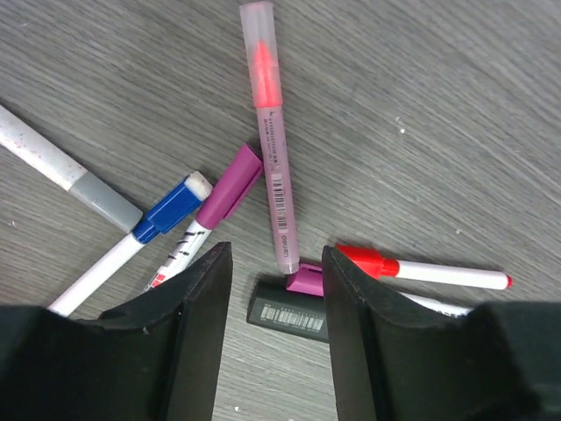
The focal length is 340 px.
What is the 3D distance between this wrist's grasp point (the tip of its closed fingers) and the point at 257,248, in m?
0.027

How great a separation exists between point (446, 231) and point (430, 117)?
62 millimetres

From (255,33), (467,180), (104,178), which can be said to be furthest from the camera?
(467,180)

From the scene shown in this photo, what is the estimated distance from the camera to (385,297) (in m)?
0.088

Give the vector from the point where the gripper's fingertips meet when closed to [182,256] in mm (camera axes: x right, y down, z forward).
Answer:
(-44, 4, 11)

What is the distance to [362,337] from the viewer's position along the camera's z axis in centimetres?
7.8

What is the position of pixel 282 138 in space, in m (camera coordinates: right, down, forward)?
(0.001, -0.032, 0.148)

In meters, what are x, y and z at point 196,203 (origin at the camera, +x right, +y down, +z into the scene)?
(-0.037, -0.004, 0.152)

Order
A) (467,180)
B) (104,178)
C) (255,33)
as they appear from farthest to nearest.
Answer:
(467,180) → (104,178) → (255,33)

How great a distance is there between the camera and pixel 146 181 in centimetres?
15.7

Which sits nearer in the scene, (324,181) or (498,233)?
(324,181)

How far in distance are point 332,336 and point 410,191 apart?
91 mm

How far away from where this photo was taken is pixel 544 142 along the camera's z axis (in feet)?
0.568

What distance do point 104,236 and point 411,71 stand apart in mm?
162

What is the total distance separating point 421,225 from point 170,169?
0.130m

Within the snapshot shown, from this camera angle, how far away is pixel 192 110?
0.150 m

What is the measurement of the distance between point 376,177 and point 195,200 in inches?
3.43

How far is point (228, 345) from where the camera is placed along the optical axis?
0.193m

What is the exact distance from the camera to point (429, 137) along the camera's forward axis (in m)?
0.166

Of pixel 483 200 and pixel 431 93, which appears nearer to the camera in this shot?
pixel 431 93

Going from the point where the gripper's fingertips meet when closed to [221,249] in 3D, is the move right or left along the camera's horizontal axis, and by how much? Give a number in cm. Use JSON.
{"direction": "left", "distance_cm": 2.1}

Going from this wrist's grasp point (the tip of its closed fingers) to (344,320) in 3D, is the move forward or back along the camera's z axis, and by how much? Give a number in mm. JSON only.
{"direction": "back", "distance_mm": 51}

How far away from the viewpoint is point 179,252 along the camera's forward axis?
0.161 metres

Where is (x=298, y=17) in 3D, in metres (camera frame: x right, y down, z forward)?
(0.007, -0.081, 0.142)

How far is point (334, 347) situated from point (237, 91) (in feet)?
0.360

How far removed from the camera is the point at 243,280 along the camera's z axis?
180 mm
